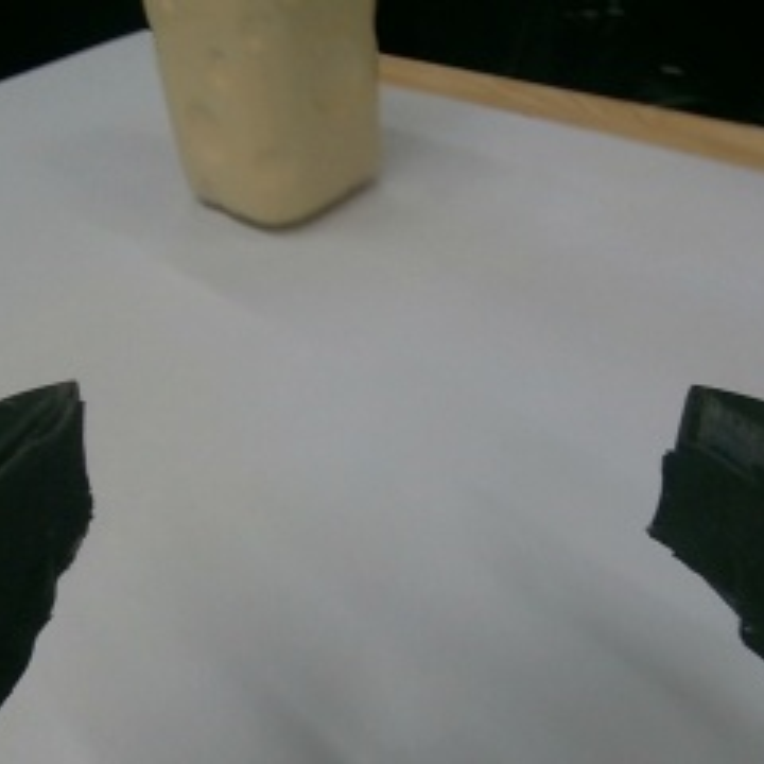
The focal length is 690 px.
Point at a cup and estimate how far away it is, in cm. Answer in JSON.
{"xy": [275, 103], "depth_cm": 29.4}
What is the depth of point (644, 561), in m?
0.188
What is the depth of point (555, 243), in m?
0.310
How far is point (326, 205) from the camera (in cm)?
34.5
